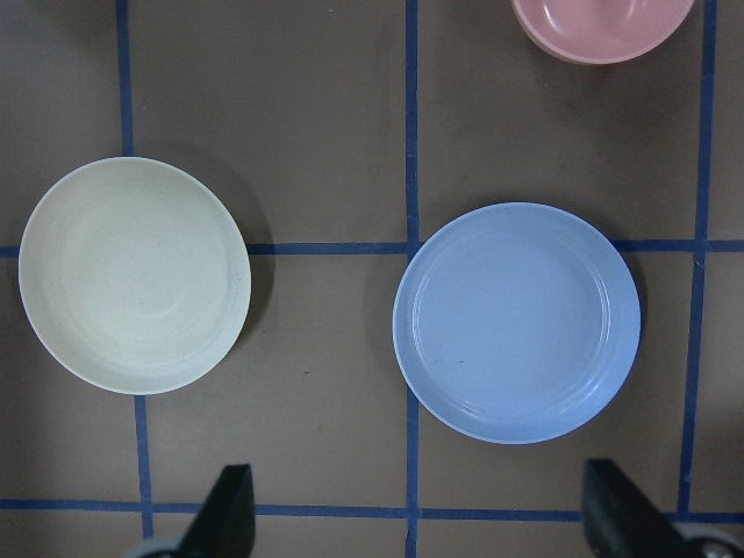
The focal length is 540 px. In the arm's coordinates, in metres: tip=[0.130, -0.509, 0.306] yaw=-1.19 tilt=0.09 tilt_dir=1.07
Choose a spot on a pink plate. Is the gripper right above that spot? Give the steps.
Pink plate: at (585, 31)
Going straight down, the gripper lands at: (410, 331)
Error right in the image ≈ 0.144 m
Error up in the image ≈ 0.240 m
Image right, in the arm's axes = (cos(yaw), sin(yaw)) = (cos(-1.19), sin(-1.19)) = (0.372, -0.928)
Image up, in the arm's axes = (-sin(yaw), cos(yaw)) = (0.928, 0.372)
Move = error right * image right + error up * image up = 0.144 * (0.372, -0.928) + 0.240 * (0.928, 0.372) = (0.276, -0.044) m
Target = tip + move = (0.130, -0.509) + (0.276, -0.044) = (0.406, -0.553) m
Length of the move = sqrt(0.276^2 + (-0.044)^2) = 0.279 m
Lined up (within 0.02 m)? 0.279 >= 0.02, so no
